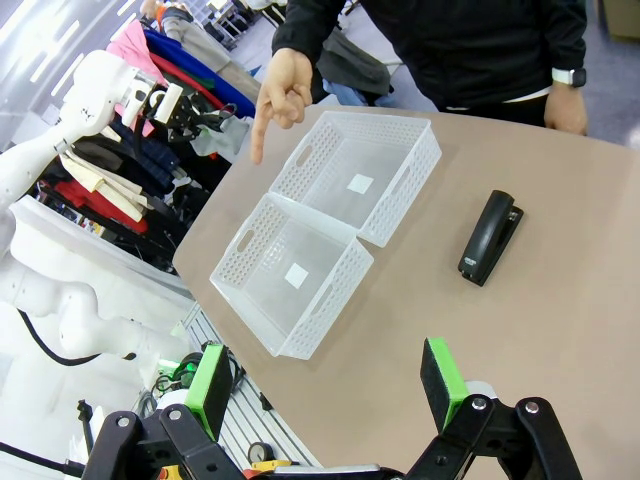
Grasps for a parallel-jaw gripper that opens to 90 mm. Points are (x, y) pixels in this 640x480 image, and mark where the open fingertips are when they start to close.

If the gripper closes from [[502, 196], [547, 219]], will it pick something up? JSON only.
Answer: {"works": false, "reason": "off_balance"}

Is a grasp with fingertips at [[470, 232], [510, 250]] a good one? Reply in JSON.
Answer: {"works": true}

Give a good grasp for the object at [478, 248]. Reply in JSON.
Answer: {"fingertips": [[471, 229], [511, 248]]}

